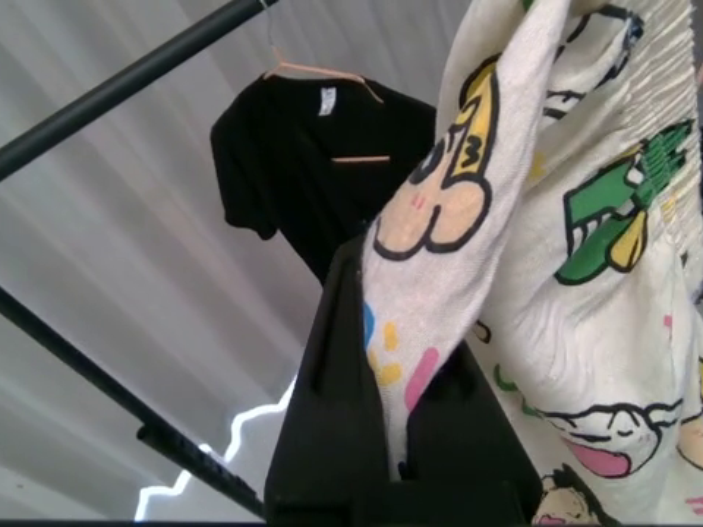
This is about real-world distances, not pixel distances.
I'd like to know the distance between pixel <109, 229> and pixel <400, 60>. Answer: roughly 80.3 cm
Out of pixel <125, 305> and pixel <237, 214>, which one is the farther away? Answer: Pixel <125, 305> is the more distant one.
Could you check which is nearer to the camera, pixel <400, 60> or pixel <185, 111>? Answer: Looks like pixel <185, 111>.
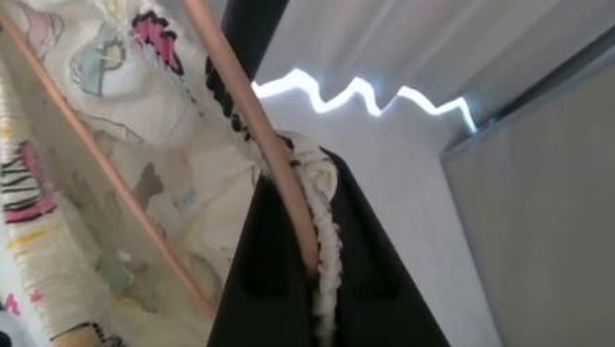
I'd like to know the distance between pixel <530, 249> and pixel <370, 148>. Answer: roughly 49.4 cm
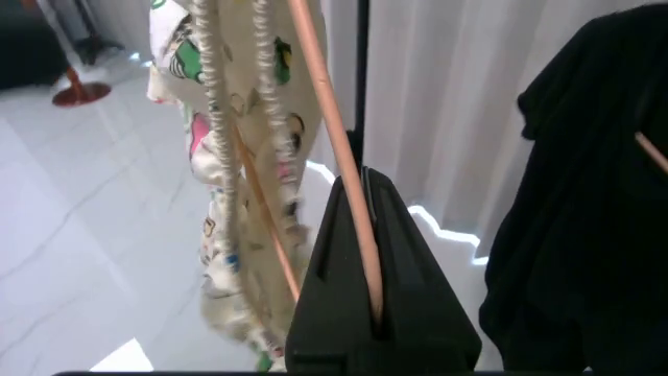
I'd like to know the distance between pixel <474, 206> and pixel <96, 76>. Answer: roughly 274.8 cm
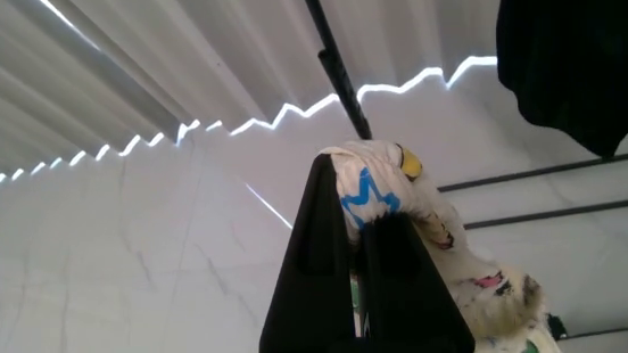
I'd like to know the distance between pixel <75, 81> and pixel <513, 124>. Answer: roughly 164.6 cm
